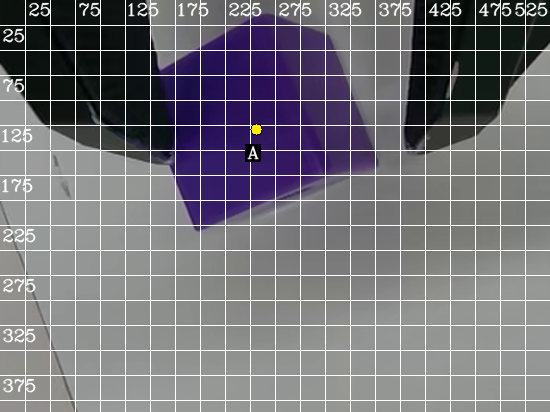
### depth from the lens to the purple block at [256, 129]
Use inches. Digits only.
3.9

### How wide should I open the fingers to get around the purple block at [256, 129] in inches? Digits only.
1.4

